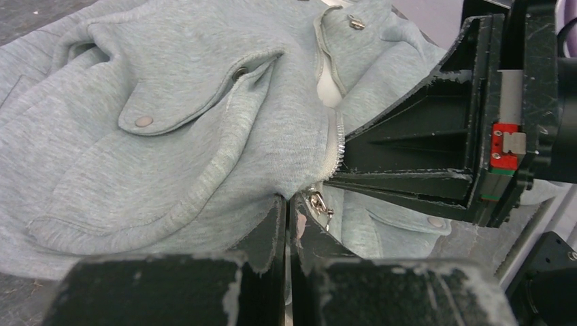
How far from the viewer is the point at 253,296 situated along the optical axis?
4.2 cm

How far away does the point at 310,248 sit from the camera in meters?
0.081

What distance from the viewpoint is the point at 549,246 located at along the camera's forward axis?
0.367 meters

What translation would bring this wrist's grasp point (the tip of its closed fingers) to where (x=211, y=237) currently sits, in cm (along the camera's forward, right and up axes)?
(3.0, -4.8, -2.6)

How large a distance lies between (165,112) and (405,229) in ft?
0.889

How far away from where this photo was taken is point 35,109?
0.258 meters

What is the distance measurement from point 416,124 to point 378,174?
33mm

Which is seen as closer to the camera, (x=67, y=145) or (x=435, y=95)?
(x=435, y=95)

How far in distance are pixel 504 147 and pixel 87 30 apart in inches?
14.73

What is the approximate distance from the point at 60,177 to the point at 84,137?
0.043 m

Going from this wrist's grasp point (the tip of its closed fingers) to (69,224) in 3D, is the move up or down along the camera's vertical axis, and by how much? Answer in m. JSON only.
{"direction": "down", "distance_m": 0.028}

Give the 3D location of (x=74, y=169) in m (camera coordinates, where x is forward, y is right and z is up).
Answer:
(0.248, -0.186, -0.005)

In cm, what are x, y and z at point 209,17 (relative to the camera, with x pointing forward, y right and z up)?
(37.5, -10.7, 18.8)

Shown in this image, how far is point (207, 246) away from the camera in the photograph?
181 millimetres

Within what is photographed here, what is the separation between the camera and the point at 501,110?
0.111 meters

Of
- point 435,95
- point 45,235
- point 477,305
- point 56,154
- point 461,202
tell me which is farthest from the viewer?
point 56,154

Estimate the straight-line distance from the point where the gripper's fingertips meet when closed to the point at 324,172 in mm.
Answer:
23

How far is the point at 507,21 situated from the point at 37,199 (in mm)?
340

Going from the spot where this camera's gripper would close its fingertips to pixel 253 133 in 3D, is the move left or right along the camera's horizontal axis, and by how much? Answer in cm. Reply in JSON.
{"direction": "left", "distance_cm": 2.2}

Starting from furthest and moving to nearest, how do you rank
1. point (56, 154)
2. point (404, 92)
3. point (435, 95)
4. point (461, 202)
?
1. point (404, 92)
2. point (56, 154)
3. point (435, 95)
4. point (461, 202)

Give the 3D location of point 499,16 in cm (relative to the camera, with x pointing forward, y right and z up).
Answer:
(14.6, 10.4, 7.4)

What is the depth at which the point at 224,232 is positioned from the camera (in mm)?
177

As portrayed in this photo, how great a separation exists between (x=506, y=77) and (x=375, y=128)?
0.197ft

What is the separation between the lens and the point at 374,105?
0.374m

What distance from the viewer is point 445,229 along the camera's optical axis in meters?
0.315

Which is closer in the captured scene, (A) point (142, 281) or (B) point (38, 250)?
(A) point (142, 281)

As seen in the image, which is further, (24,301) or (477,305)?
(24,301)
